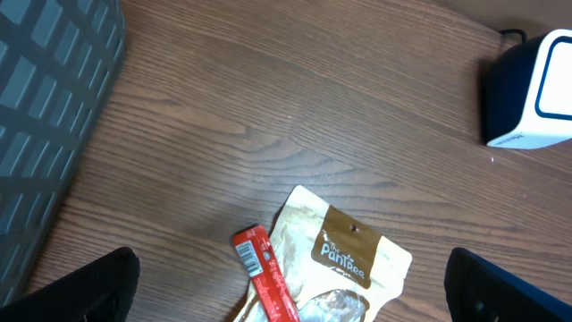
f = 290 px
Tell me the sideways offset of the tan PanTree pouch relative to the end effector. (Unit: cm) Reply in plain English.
Roughly 5.7cm to the right for the tan PanTree pouch.
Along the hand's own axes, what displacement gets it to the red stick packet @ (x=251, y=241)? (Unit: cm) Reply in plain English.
Measured from the fingertips in the gripper frame, the red stick packet @ (x=251, y=241) lies 3.5cm to the left, 12.1cm down and 14.9cm forward.
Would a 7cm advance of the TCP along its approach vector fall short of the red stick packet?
Yes.
